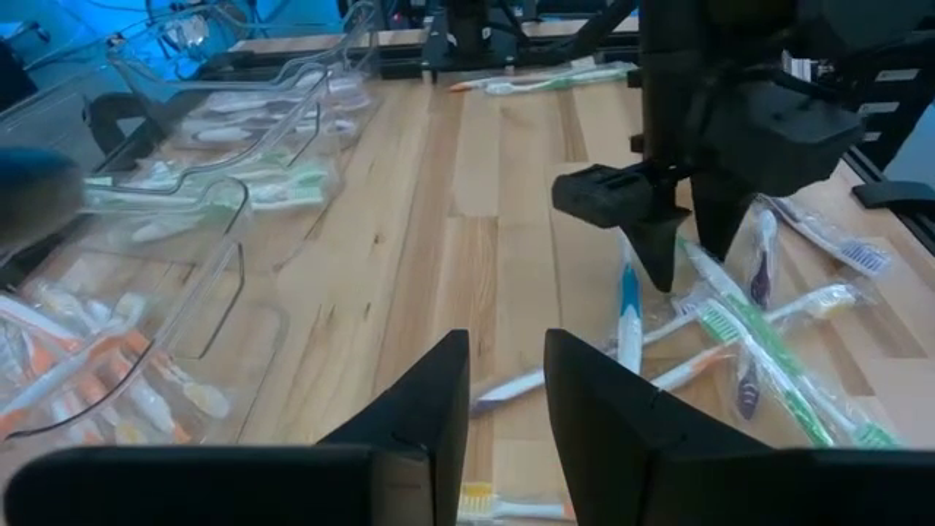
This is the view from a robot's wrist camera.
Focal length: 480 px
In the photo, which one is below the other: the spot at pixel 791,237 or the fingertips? The fingertips.
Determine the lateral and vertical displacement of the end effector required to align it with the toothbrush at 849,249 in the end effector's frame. Right by 26.3 centimeters, then down by 4.8 centimeters.
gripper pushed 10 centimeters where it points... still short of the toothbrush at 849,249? Yes.
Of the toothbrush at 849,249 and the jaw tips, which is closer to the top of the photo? The toothbrush at 849,249.
